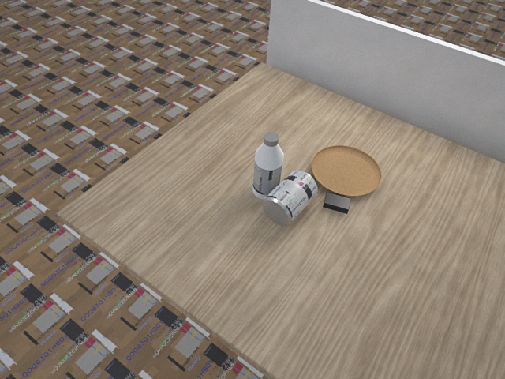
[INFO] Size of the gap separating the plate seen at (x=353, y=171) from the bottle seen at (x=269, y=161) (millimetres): 90 mm
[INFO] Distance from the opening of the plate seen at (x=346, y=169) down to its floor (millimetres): 11 mm
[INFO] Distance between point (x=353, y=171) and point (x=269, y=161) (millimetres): 259 mm
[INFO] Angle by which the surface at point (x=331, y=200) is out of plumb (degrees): 89°
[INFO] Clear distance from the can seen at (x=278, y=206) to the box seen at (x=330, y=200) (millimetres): 23 mm
